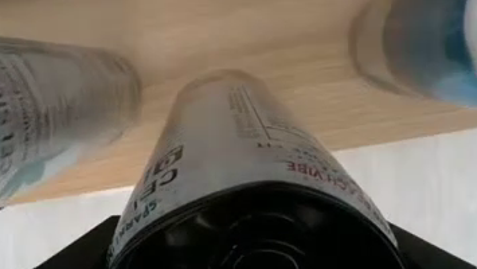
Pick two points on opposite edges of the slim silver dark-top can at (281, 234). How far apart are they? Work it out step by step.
True span ~ 4.7 cm
Opposite edges: (114, 234), (393, 234)
Span in the image = 393 - 114 = 279 px
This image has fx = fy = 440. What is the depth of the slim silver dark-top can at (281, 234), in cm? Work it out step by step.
Distance = focal length * true span / span in the image = 440 * 4.7 / 279 = 7.4 cm
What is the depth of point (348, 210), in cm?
7.1
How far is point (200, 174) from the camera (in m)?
0.08
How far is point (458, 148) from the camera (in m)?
0.28
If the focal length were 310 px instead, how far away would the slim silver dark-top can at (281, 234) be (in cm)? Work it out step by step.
Distance = focal length * true span / span in the image = 310 * 4.7 / 279 = 5.2 cm
